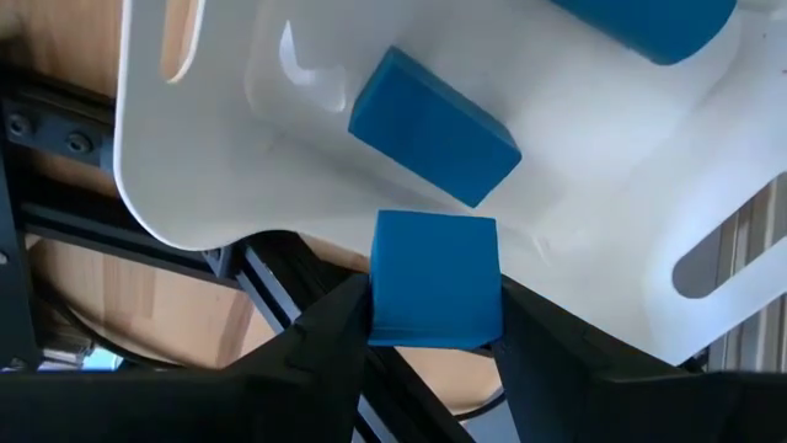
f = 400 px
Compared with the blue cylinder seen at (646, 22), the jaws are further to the left in the image.
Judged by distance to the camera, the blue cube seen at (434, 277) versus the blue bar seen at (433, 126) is closer.
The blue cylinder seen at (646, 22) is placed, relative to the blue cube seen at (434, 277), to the right in this shot.
